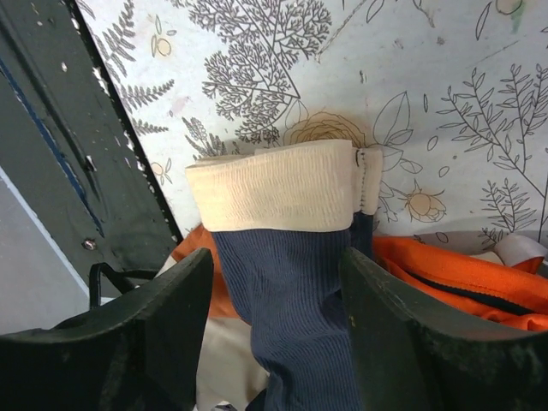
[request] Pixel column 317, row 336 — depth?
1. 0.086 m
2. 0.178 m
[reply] 2
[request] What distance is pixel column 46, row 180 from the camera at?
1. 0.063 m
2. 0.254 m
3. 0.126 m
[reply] 2
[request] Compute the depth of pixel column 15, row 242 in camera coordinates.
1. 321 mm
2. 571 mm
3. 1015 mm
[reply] 1
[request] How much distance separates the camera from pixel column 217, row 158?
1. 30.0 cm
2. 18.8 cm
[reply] 2
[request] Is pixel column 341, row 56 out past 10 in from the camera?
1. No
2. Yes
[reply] 1
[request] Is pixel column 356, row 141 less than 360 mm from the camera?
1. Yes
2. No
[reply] 1
